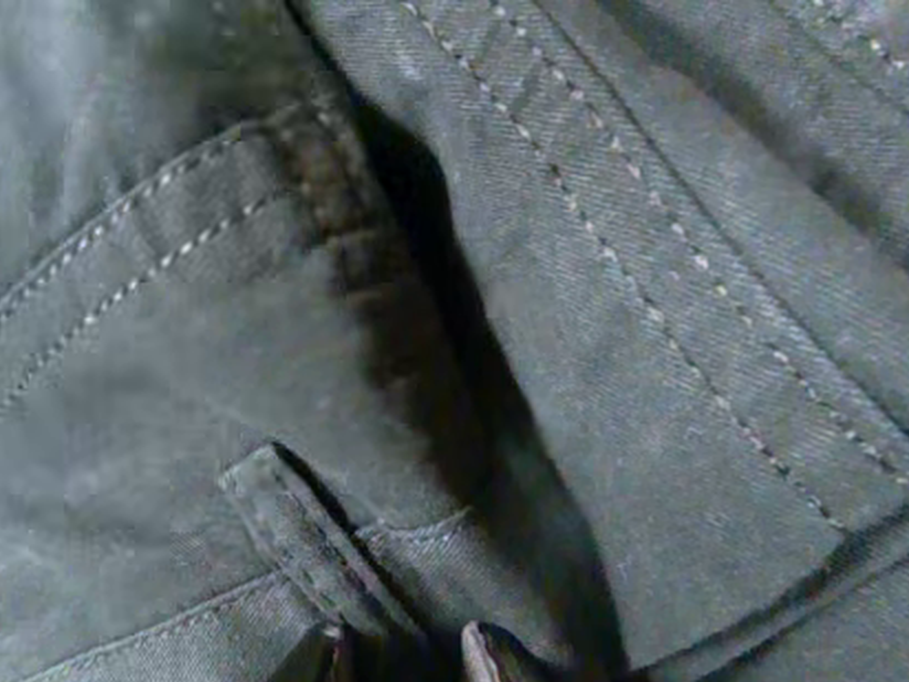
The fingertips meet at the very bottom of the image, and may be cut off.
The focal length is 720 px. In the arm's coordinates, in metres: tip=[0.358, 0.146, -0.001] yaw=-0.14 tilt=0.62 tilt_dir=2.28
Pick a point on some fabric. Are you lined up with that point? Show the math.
Fabric: at (400, 318)
Going straight down, the gripper lands at: (408, 658)
Offset right in the picture ~ 0.000 m
Offset up in the picture ~ 0.044 m
Picture right, in the arm's axes = (cos(yaw), sin(yaw)) = (cos(-0.14), sin(-0.14)) = (0.990, -0.140)
Picture up, in the arm's axes = (-sin(yaw), cos(yaw)) = (0.140, 0.990)
Move = offset right * picture right + offset up * picture up = 0.000 * (0.990, -0.140) + 0.044 * (0.140, 0.990) = (0.006, 0.044) m
Goal = tip + move = (0.358, 0.146) + (0.006, 0.044) = (0.364, 0.190) m
Length of the move = sqrt(0.006**2 + 0.044**2) = 0.044 m
Lined up (within 0.02 m)? 0.044 >= 0.02, so no
